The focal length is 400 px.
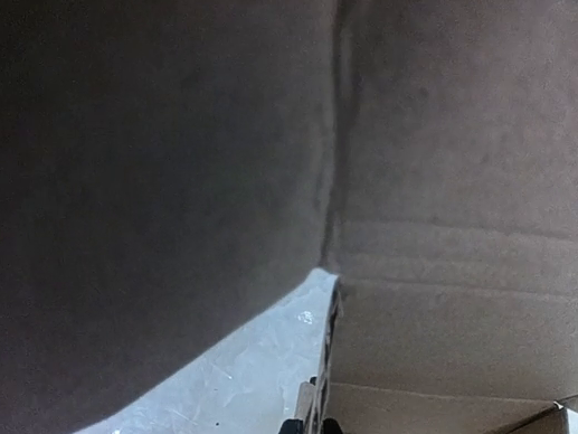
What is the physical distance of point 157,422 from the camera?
0.174 metres

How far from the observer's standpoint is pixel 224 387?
7.49 inches

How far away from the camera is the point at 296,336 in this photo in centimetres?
21.3

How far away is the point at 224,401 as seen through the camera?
0.608 feet

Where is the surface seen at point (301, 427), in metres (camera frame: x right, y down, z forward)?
(0.003, 0.050, 0.084)

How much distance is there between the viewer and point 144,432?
0.170m

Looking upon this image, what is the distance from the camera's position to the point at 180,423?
0.175 metres

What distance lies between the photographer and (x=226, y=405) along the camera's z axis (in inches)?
7.24

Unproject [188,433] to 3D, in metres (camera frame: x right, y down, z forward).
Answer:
(-0.051, 0.107, 0.172)

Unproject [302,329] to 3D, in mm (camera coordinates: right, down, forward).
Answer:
(7, 63, 216)

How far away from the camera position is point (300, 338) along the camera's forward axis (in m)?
0.213

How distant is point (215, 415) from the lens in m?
0.180
